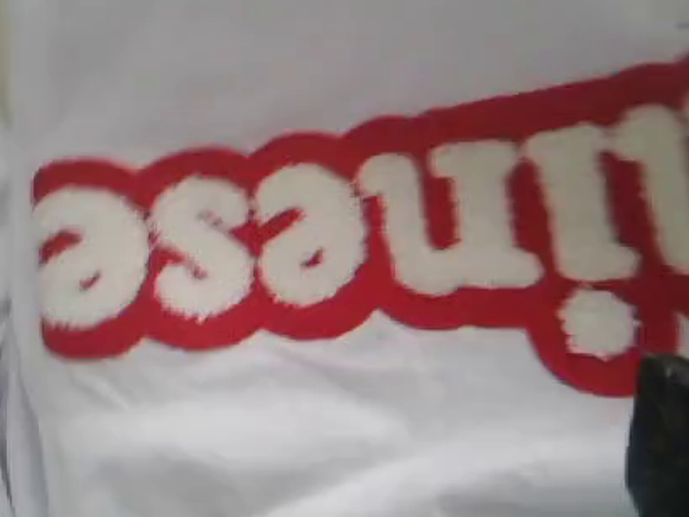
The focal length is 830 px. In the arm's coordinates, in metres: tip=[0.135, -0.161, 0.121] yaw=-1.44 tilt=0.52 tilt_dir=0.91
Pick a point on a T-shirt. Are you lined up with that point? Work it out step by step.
T-shirt: pixel (406, 130)
Going straight down, the gripper lands at: (471, 310)
Offset right in the image ~ -0.021 m
Offset up in the image ~ 0.054 m
Image right, in the arm's axes = (cos(yaw), sin(yaw)) = (cos(-1.44), sin(-1.44)) = (0.130, -0.991)
Image up, in the arm's axes = (-sin(yaw), cos(yaw)) = (0.991, 0.130)
Move = offset right * image right + offset up * image up = -0.021 * (0.130, -0.991) + 0.054 * (0.991, 0.130) = (0.051, 0.028) m
Target = tip + move = (0.135, -0.161) + (0.051, 0.028) = (0.186, -0.133) m
Distance to move = sqrt(0.051**2 + 0.028**2) = 0.058 m
Lined up (within 0.02 m)? 0.058 >= 0.02, so no
